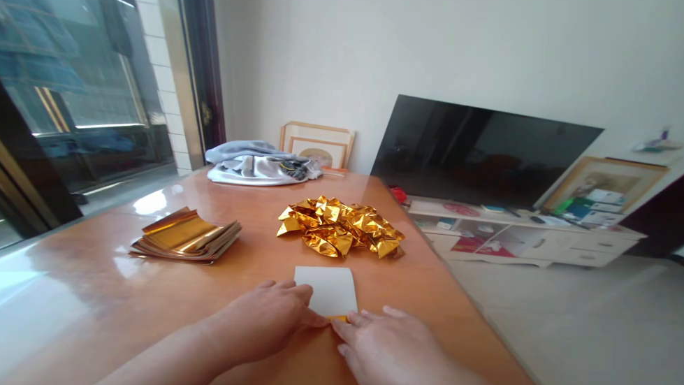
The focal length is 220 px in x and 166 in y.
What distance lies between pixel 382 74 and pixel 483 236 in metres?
1.74

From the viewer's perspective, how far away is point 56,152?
0.86 metres

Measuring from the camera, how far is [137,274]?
34.2cm

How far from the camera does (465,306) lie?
1.167ft

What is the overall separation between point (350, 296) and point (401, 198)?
1169mm

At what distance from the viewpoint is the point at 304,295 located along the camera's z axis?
0.877ft

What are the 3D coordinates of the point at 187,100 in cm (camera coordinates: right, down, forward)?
(-77.4, -60.3, 117.8)

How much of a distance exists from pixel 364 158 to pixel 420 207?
571 millimetres

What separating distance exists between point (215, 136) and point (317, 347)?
1.44m

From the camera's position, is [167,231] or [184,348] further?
[167,231]

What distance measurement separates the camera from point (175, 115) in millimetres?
1298

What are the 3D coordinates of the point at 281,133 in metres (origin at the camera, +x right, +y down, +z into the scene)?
(-0.408, -0.518, 1.571)

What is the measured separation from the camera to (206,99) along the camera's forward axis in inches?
47.25

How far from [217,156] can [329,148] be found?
2.667 feet

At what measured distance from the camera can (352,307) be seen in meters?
0.32

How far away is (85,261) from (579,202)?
2.72 metres

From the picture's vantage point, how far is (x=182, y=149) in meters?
1.39

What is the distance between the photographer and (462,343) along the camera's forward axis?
0.28m

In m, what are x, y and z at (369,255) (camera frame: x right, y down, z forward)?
(0.062, 0.187, 0.481)
